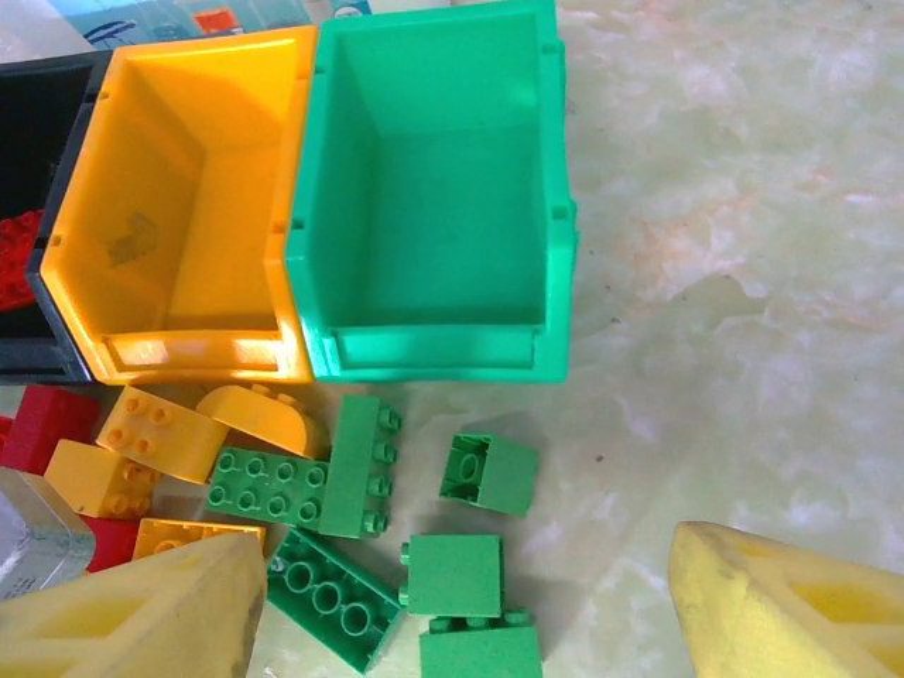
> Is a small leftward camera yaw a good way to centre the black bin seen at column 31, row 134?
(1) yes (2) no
1
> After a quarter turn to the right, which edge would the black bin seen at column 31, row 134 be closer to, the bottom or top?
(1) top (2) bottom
1
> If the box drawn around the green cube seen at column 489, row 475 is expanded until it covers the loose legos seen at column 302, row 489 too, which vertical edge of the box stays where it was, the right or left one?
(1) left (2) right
2
